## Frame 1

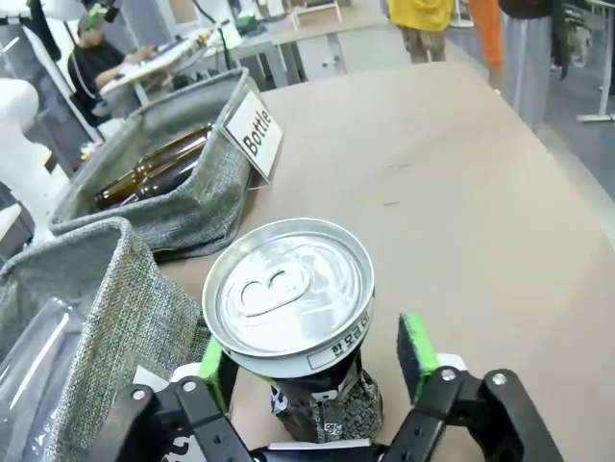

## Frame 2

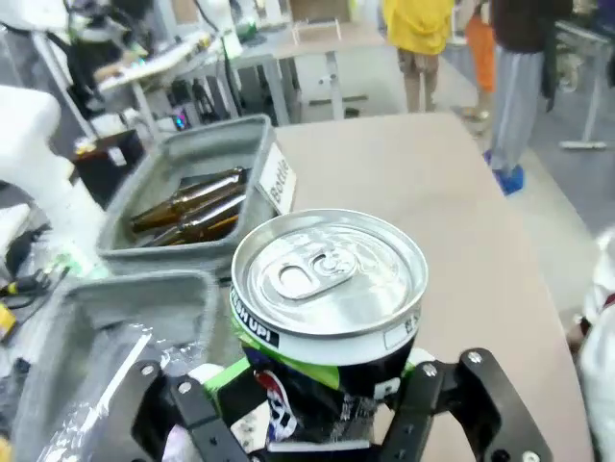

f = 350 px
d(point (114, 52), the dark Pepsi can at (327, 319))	3088 mm
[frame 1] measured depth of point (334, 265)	109 mm
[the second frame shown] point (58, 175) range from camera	550 mm
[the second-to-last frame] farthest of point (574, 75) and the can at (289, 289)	Point (574, 75)
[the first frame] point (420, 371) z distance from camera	105 mm
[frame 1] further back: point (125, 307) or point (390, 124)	Point (390, 124)
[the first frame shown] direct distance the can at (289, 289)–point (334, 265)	16 mm
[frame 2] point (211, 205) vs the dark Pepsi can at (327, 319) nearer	The dark Pepsi can at (327, 319)
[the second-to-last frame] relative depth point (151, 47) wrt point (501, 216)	1973 mm
